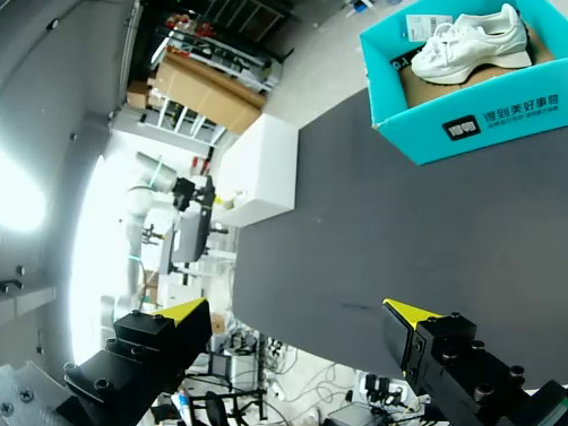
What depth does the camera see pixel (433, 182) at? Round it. 0.4 m
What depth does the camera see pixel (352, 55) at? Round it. 1.9 m
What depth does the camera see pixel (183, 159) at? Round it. 4.9 m
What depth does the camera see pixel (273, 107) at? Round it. 3.1 m
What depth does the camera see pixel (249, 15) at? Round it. 3.3 m
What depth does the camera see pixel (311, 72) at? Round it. 2.5 m
